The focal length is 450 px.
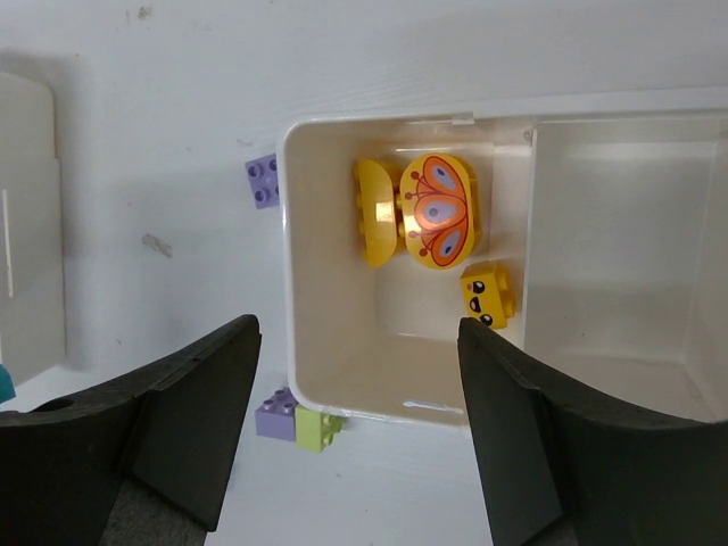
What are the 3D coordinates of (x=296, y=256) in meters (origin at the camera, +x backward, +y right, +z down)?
(-0.216, -0.037, -0.006)

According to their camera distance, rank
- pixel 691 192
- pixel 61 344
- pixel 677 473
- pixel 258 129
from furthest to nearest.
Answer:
pixel 61 344 → pixel 258 129 → pixel 691 192 → pixel 677 473

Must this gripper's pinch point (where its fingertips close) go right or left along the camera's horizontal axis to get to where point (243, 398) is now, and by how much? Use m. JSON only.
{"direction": "left", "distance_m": 0.033}

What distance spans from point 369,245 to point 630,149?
5.87 inches

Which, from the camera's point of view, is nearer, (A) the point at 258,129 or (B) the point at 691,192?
(B) the point at 691,192

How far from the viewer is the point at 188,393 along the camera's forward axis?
0.095 metres

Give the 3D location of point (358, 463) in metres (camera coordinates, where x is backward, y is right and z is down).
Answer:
(-0.334, -0.011, 0.145)

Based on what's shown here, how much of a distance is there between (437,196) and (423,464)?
193 mm

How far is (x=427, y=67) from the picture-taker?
0.261 metres

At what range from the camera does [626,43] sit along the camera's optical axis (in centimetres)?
22.6

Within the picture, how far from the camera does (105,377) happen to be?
16.01 inches

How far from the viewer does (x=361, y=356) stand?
0.275 metres

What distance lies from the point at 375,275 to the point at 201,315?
153mm

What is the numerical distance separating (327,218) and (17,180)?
0.876 ft

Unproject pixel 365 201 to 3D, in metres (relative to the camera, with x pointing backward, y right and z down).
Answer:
(-0.256, -0.005, -0.039)

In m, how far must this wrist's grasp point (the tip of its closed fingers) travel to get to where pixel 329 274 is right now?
0.100

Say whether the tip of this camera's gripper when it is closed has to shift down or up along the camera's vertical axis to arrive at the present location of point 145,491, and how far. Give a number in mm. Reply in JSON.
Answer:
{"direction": "down", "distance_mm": 20}

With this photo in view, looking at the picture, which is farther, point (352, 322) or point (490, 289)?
point (352, 322)

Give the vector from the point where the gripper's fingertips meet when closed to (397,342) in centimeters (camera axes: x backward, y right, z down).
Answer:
(-14.7, 2.1, 2.9)

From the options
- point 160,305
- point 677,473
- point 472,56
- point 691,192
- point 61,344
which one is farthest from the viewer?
point 61,344

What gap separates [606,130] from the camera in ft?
0.727

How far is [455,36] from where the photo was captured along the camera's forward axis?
0.828 feet

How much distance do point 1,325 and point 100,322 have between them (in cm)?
6.8

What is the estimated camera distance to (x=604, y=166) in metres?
0.238

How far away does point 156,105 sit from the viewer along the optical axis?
0.327 metres

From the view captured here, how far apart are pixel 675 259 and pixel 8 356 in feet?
1.581

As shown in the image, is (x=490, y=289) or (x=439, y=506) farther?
(x=439, y=506)
